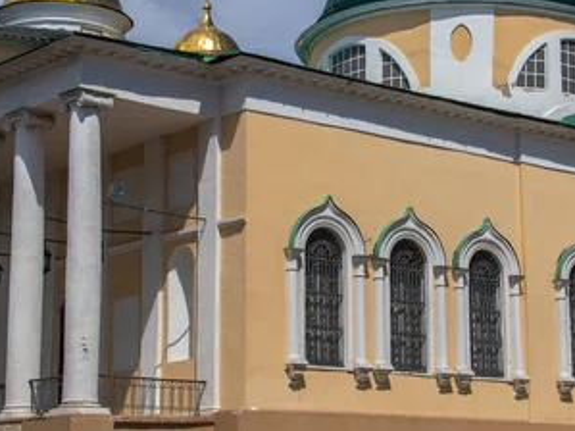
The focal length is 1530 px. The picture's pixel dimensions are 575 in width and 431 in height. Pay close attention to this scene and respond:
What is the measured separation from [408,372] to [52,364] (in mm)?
5996

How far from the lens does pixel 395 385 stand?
76.4ft

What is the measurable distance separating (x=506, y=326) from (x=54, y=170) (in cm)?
813

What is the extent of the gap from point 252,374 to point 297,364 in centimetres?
71

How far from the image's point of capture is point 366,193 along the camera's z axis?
23.5 m

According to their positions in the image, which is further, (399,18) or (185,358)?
(399,18)

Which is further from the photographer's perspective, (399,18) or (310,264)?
(399,18)

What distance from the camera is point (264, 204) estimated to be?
22.1 m

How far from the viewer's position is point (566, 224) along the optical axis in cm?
2642

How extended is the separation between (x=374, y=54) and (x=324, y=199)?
7321 mm

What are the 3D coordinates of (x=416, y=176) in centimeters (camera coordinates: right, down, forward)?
(206, -63, 2433)

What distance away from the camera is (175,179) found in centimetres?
2354

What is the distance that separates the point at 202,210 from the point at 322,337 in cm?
258

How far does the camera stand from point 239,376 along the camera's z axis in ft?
70.8

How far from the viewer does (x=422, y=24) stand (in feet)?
95.5

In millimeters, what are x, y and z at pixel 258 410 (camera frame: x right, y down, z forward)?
(-401, 2728, 21482)

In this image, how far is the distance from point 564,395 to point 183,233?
287 inches

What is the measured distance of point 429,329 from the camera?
79.0 feet

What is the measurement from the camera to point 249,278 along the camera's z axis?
2179 cm

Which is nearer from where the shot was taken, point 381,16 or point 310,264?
point 310,264

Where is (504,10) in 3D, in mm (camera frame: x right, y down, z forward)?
(4153, -3916, 29015)
